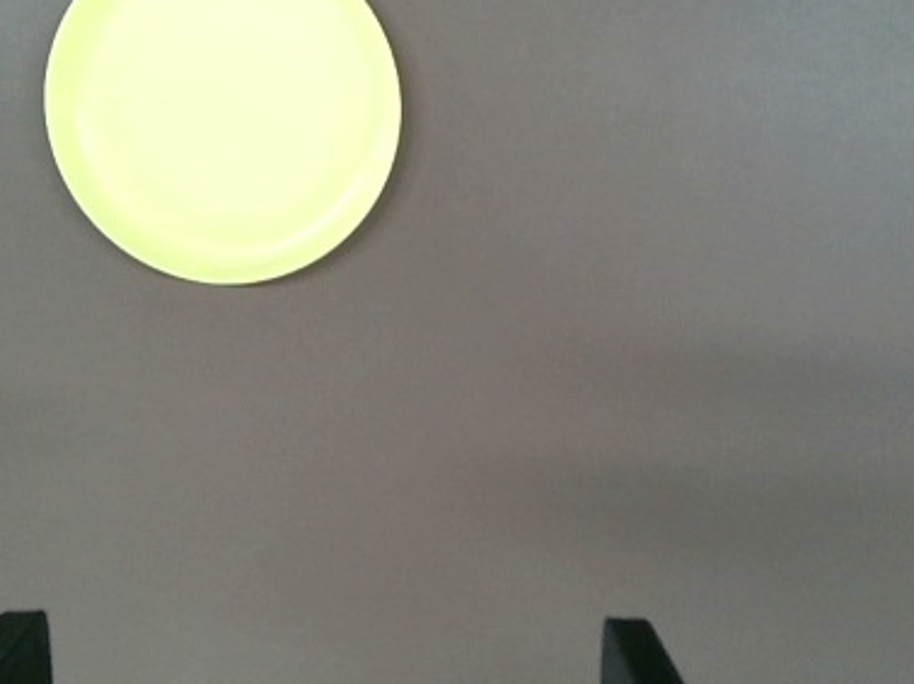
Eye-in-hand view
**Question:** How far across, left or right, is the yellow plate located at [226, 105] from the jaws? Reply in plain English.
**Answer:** Should be 7.8 centimetres to the left.

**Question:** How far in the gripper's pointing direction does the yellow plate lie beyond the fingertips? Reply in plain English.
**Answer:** Looks like 35.4 centimetres.

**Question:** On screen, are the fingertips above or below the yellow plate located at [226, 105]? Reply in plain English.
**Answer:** In the frame, the fingertips are below the yellow plate located at [226, 105].

